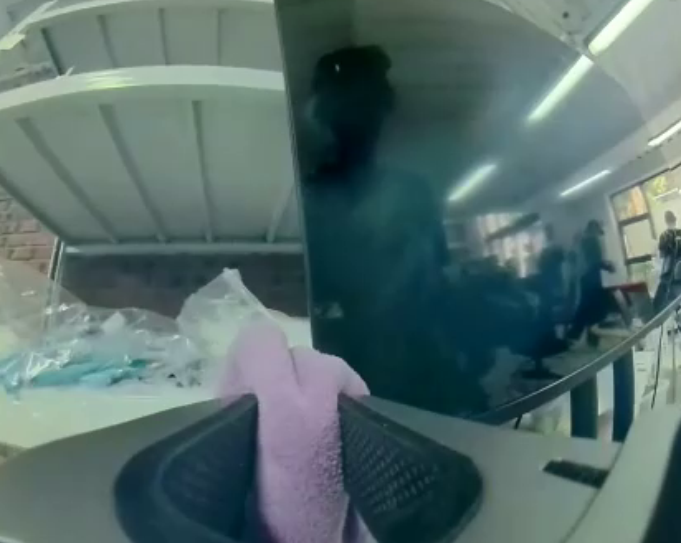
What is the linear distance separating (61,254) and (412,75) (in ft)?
3.327

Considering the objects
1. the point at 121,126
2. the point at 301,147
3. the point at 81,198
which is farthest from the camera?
the point at 81,198

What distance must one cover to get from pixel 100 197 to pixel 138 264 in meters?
0.325

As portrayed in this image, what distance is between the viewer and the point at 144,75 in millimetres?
222

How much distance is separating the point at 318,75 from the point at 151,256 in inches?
31.53

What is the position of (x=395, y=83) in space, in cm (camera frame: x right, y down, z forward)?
(5.0, -15.3, 18.0)

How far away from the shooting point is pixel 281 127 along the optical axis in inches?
14.58

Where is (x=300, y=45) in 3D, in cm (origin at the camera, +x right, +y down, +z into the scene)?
(-2.6, -19.2, 16.8)

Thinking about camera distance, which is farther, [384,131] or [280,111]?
[280,111]

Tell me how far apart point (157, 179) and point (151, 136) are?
13.5 cm

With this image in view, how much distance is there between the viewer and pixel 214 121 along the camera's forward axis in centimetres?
32.4

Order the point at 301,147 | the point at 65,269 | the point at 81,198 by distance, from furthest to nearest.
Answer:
the point at 65,269, the point at 81,198, the point at 301,147

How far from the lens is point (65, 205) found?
0.372 meters

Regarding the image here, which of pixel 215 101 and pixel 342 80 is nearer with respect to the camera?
pixel 342 80

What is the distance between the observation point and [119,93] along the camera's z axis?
0.213m

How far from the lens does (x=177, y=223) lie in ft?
1.998

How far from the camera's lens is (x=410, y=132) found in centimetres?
18.9

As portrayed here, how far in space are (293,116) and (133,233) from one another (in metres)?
0.714

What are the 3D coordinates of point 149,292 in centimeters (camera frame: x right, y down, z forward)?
(-61.4, 7.0, 66.4)

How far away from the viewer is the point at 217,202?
0.550m

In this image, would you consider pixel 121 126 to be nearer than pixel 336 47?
No

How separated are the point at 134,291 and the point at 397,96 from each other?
875mm

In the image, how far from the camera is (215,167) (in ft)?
1.426
